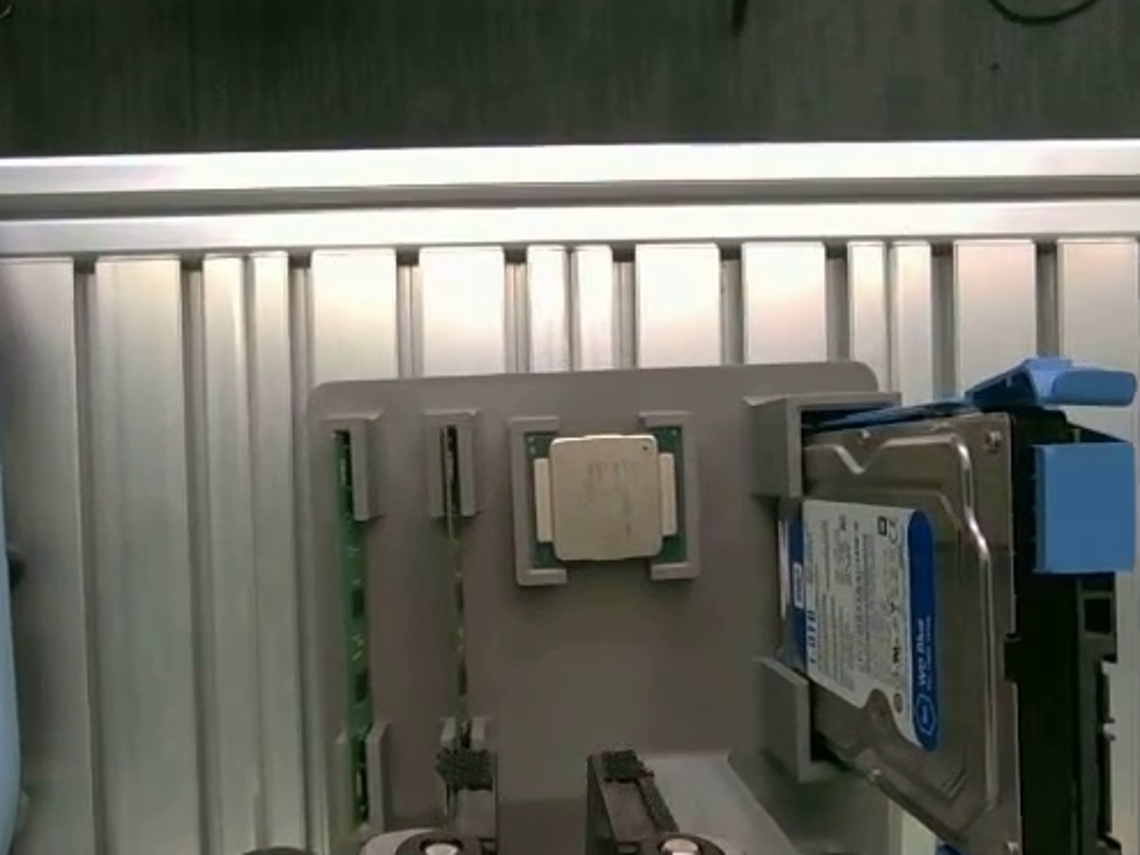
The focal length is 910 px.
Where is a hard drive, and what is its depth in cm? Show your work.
Position in the image: (950, 632)
Opposite edges: (948, 843), (957, 409)
Size in the image = √((957 - 948)² + (843 - 409)²) = 434 px
True size ≈ 10.2 cm
Depth = focal length · true size / size in the image = 910 · 10.2 / 434 = 21.4 cm
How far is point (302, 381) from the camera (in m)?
0.340
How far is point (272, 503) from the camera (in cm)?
33.7
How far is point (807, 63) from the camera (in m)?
1.194
